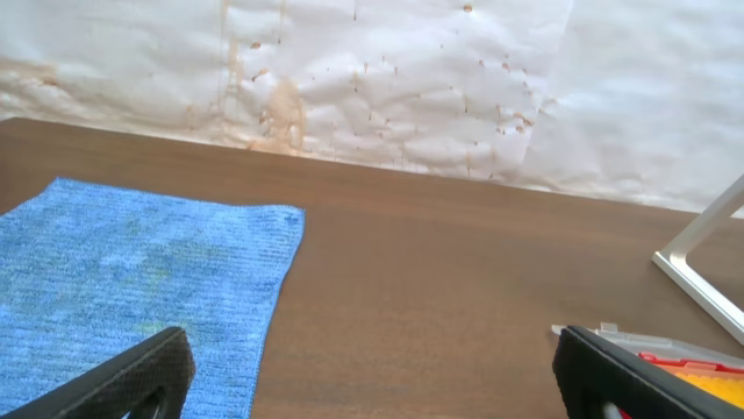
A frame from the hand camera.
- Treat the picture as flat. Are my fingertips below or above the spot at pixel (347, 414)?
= above
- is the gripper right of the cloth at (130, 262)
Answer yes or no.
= yes
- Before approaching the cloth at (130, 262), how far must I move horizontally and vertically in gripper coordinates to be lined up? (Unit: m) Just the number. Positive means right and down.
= [-0.233, 0.126]
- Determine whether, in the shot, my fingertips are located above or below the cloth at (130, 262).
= below
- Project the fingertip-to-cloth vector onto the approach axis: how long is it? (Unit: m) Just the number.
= 0.207
